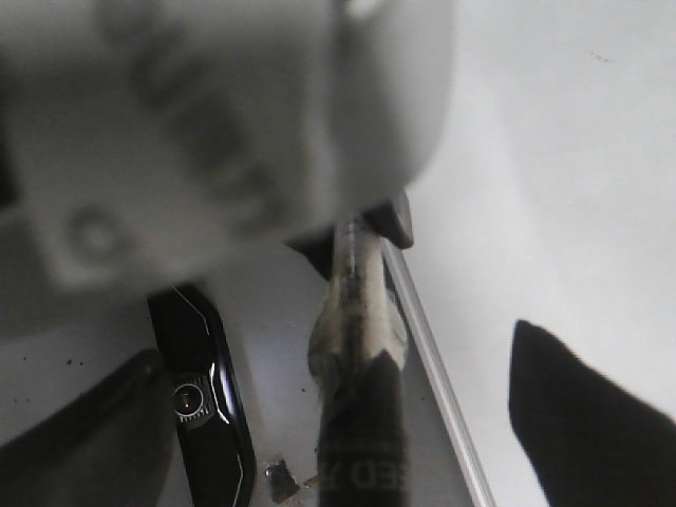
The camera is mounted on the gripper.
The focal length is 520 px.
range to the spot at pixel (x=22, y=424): 512 mm
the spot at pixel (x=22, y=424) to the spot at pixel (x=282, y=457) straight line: 559 mm
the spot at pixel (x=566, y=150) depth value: 303 mm
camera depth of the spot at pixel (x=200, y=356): 914 mm
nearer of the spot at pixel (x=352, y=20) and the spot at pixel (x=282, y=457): the spot at pixel (x=352, y=20)
